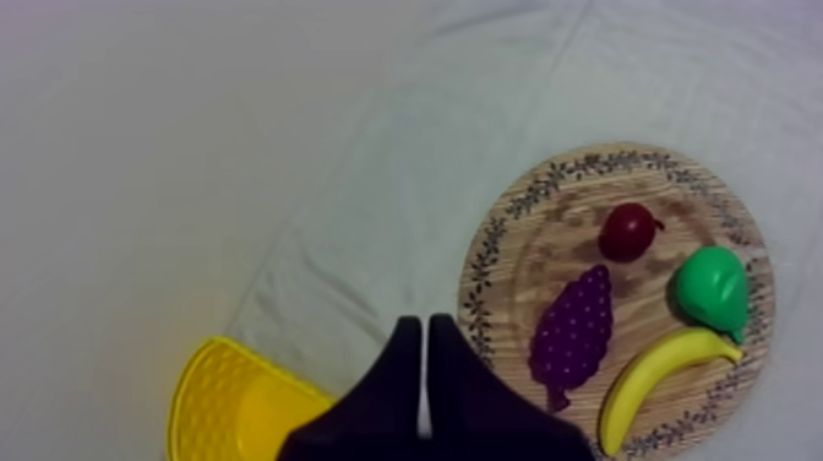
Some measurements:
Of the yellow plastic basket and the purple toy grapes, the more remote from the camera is the yellow plastic basket.
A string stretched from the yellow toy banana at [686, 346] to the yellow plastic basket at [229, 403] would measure 51.8 cm.
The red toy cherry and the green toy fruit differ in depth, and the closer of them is the green toy fruit.
